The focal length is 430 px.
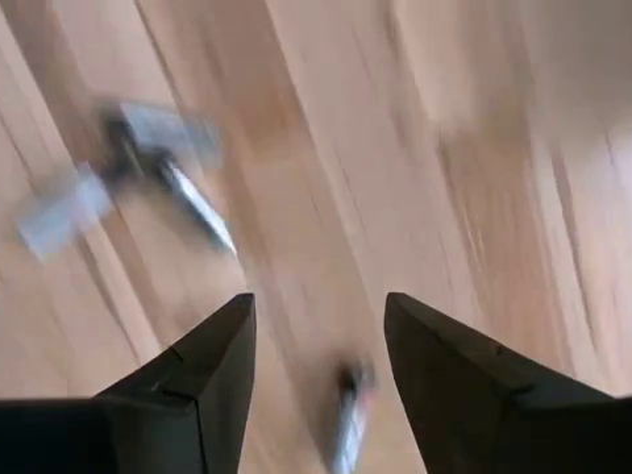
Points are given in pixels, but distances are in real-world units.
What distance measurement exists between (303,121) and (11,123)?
11.0 centimetres

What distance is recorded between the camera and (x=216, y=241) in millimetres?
169

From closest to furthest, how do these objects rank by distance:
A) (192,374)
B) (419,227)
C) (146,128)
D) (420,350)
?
(192,374)
(420,350)
(146,128)
(419,227)

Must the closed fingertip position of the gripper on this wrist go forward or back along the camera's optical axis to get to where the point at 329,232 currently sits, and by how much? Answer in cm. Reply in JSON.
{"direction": "forward", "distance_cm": 6.5}

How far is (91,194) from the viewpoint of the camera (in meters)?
0.152

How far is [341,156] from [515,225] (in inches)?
3.14

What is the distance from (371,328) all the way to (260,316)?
48mm

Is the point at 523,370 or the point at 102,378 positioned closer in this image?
the point at 523,370

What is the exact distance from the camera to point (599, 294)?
197mm

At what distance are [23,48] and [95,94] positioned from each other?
0.029 m

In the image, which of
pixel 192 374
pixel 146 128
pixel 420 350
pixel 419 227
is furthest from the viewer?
pixel 419 227

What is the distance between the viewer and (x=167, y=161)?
0.158 meters

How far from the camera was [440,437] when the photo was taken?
0.078 m

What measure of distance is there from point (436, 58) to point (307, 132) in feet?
0.186

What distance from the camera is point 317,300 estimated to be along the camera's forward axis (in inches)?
7.08

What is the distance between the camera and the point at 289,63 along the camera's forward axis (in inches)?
6.30

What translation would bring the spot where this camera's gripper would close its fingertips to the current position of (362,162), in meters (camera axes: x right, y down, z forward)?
(0.016, -0.049, 0.062)

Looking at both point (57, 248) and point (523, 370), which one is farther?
point (57, 248)

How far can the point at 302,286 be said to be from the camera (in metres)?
0.178

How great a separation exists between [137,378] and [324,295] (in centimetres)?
12.2

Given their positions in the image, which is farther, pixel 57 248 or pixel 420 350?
pixel 57 248

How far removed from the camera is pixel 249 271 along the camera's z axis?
17.3cm

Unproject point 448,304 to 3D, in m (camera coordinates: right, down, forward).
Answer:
(0.057, 0.029, 0.188)

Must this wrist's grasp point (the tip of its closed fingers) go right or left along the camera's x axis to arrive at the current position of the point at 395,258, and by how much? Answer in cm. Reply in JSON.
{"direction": "right", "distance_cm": 3.1}

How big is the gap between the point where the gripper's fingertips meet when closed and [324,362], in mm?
84

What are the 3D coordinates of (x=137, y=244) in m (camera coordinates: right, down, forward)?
(-0.071, 0.003, 0.165)

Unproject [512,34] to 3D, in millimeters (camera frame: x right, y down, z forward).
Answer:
(75, -78, 170)
